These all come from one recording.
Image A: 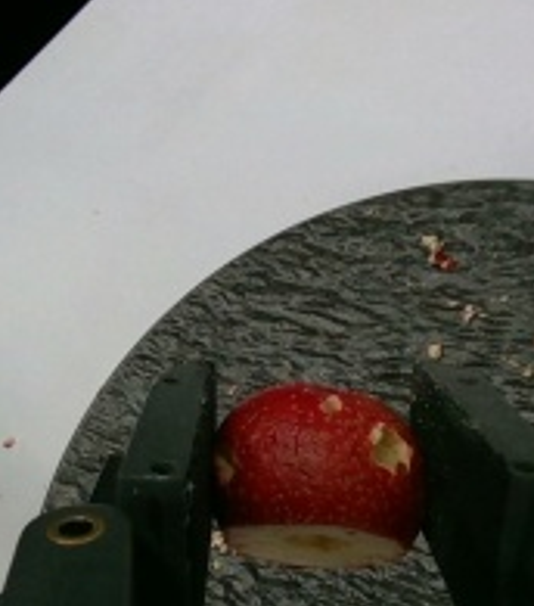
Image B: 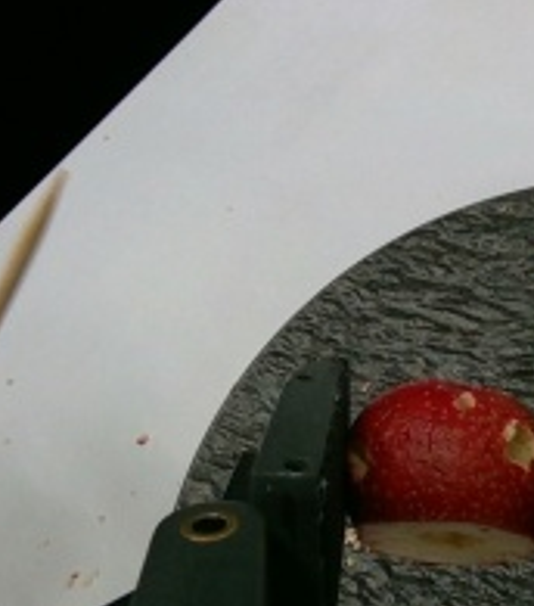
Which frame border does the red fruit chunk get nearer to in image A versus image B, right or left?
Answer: Left
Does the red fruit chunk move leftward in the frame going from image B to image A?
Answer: Yes
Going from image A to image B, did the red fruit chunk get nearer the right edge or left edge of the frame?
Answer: Right edge
